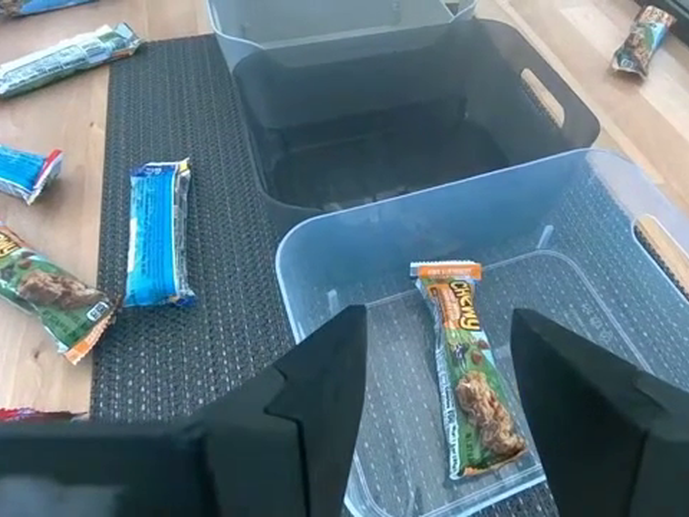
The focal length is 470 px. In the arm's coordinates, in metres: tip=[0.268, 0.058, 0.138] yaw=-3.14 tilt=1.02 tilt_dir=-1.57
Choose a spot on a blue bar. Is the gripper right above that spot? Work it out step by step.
Blue bar: at (157, 234)
Spot straight below the gripper: (420, 480)
Gap right in the image ≈ -0.161 m
Gap up in the image ≈ 0.134 m
Image right, in the arm's axes = (cos(yaw), sin(yaw)) = (cos(-3.14), sin(-3.14)) = (-1.000, -0.002)
Image up, in the arm's axes = (-sin(yaw), cos(yaw)) = (0.002, -1.000)
Move = gap right × image right + gap up × image up = -0.161 × (-1.000, -0.002) + 0.134 × (0.002, -1.000) = (0.161, -0.134) m
Goal = tip + move = (0.268, 0.058) + (0.161, -0.134) = (0.429, -0.076) m
Distance to move = √(0.161² + (-0.134)²) = 0.209 m
Lined up (within 0.02 m)? 0.209 ≥ 0.02, so no
